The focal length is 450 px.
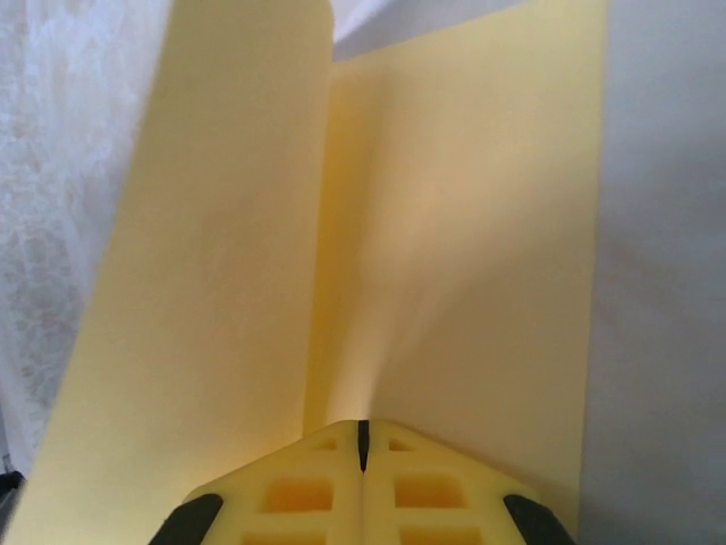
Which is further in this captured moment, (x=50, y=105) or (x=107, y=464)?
(x=50, y=105)

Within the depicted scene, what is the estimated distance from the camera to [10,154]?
0.922 ft

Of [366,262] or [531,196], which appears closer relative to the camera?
[531,196]

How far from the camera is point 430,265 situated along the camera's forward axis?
79 mm

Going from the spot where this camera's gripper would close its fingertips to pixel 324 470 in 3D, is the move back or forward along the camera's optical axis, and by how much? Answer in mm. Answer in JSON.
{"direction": "back", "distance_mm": 22}

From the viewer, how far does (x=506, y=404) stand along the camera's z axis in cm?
7.3

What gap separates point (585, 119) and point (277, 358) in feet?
0.243

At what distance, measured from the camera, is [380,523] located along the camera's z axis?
0.190ft

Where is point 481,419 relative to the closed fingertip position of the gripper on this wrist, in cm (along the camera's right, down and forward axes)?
(2.0, -1.1, -1.7)

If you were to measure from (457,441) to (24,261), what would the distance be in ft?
1.090

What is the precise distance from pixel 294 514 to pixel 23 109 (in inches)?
11.24

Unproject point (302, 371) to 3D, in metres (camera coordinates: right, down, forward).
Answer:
(-0.014, 0.022, 0.104)

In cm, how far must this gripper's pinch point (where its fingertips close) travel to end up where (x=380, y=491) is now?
2.8

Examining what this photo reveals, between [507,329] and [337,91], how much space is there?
0.056 m

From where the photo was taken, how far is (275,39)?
84mm

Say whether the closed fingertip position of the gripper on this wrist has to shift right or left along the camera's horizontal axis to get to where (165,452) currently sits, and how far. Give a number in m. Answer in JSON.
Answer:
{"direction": "left", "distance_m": 0.041}

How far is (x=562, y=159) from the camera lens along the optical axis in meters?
0.062

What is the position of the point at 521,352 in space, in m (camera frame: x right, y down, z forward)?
(0.025, 0.012, 0.070)

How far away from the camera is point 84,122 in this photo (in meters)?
0.184

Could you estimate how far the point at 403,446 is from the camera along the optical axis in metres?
0.080

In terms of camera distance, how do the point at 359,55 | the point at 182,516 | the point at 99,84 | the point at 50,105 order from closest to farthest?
the point at 182,516 < the point at 359,55 < the point at 99,84 < the point at 50,105

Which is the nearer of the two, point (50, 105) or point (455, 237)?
point (455, 237)

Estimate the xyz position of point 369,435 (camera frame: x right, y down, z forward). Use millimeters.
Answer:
(1, 29, 83)

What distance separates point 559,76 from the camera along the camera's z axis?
6.0cm

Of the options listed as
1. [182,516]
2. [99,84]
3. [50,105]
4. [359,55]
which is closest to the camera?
[182,516]
